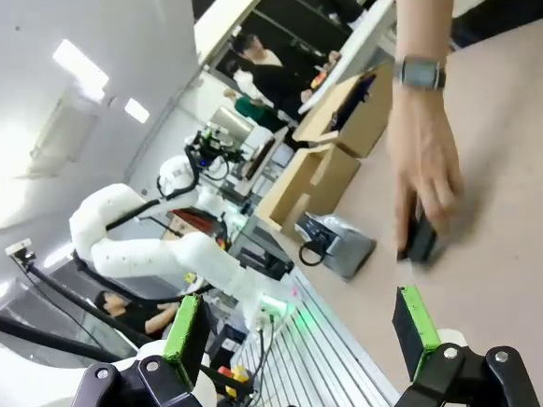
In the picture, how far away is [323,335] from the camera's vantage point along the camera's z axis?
762 millimetres

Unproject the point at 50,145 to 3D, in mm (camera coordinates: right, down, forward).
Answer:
(-2010, -542, 2633)

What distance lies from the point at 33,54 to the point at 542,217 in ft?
8.281

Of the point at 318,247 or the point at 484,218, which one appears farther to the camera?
the point at 318,247

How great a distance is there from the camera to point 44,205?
3.107 m

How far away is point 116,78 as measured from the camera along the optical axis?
3212mm

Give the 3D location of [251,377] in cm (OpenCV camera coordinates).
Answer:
(-6.2, 53.1, 94.7)

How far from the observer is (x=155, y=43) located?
11.810 feet

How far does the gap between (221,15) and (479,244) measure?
6641 millimetres

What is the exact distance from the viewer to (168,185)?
3.811ft

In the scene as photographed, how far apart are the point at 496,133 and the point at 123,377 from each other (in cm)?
48.9

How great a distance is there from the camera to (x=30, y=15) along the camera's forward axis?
142.9 centimetres

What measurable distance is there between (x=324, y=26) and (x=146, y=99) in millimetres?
3349

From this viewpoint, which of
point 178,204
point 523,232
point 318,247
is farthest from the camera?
point 178,204

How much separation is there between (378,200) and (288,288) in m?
0.559

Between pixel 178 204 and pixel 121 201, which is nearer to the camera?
pixel 121 201

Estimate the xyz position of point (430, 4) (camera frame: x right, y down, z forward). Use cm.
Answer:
(18.4, -23.5, 32.1)

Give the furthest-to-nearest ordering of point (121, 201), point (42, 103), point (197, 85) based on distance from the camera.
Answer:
point (197, 85), point (42, 103), point (121, 201)

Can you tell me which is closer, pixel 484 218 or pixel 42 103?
pixel 484 218

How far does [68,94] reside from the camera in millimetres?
2478

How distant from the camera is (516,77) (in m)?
0.397

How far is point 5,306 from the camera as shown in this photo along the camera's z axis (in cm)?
288.9

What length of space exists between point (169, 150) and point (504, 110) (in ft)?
20.936
